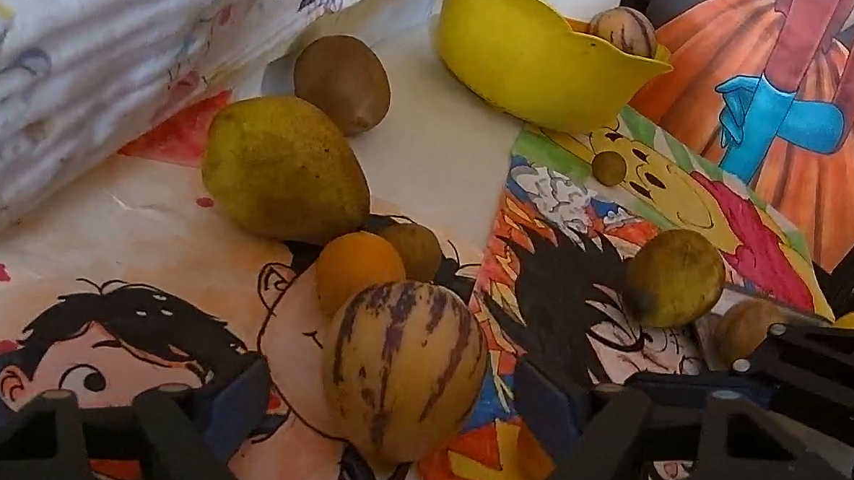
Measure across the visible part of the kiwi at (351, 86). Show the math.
True size ≈ 5.8 cm
Edge pixels: (304, 48), (385, 114)
Apparent size = √((385 − 304)² + (114 − 48)²) = 104 px
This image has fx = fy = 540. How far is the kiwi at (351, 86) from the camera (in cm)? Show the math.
Distance from the camera = focal length × true size / apparent size = 540 × 5.8 / 104 = 30.1 cm
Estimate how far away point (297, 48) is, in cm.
28.7
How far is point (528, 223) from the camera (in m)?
0.295
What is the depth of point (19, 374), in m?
0.124
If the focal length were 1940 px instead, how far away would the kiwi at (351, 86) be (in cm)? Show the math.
Distance from the camera = focal length × true size / apparent size = 1940 × 5.8 / 104 = 108.2 cm
